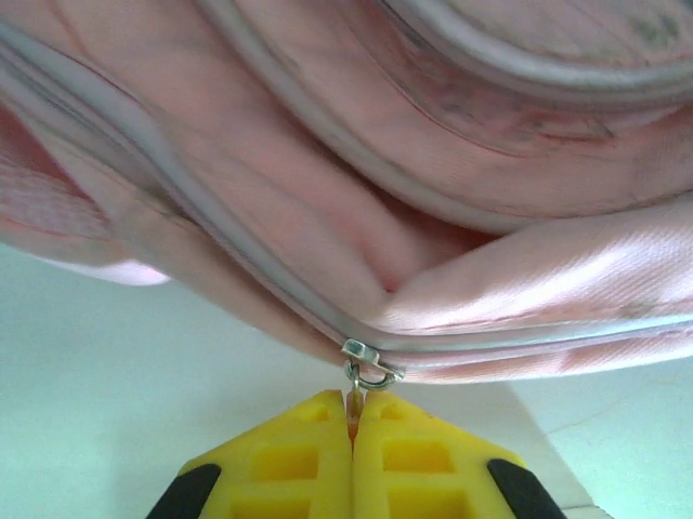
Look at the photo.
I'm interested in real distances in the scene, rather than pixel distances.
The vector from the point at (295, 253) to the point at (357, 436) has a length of 56 millimetres.
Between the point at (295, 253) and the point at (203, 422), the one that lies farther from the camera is the point at (203, 422).
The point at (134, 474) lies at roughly 142 millimetres from the camera.
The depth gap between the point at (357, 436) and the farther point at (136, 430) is 71 millimetres.
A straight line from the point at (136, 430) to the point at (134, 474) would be 14 millimetres long.
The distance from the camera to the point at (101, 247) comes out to 132 millimetres.
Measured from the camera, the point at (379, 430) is 73 millimetres away.
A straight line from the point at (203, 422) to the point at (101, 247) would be 68 millimetres long.
